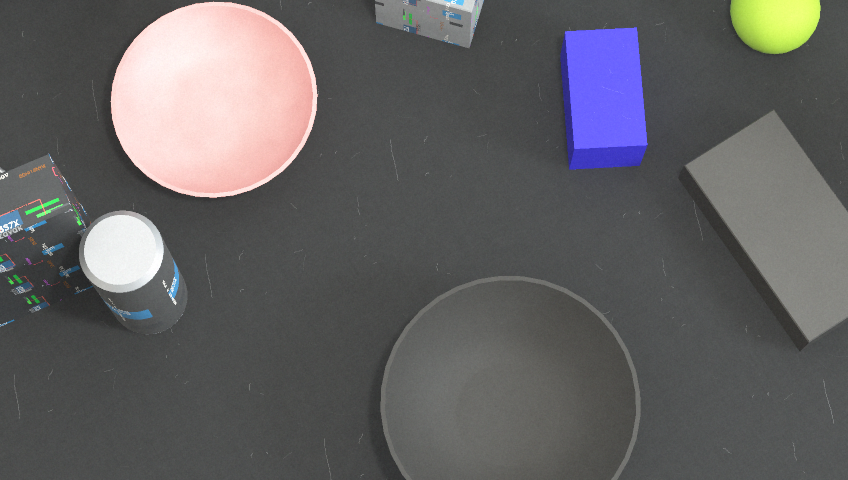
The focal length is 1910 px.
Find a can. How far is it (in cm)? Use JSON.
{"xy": [133, 271], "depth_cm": 118.5}
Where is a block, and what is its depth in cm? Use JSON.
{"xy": [603, 98], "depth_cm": 130.4}
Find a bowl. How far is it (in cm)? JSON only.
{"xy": [214, 99], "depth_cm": 135.1}
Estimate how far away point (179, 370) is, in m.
1.305
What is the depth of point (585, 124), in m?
1.300
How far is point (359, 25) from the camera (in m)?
1.369
